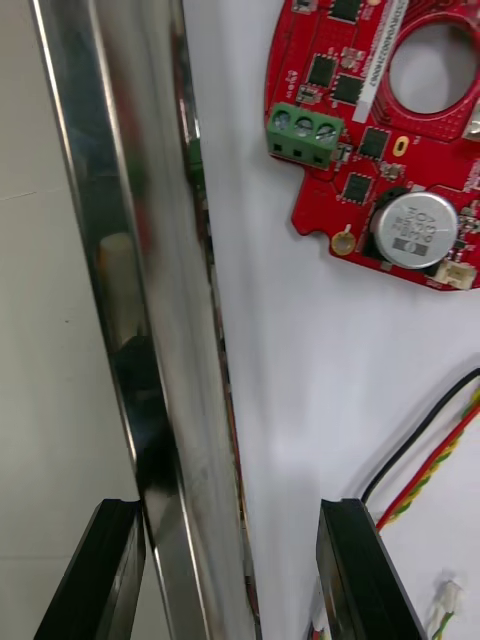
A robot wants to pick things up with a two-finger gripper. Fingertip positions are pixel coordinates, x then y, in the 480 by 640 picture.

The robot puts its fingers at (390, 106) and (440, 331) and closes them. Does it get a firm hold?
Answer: Yes

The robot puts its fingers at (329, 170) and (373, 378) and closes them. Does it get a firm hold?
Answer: No

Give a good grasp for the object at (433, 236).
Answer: [[381, 304], [427, 142]]

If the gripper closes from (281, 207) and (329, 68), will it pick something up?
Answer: Yes

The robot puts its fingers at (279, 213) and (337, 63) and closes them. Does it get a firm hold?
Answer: Yes

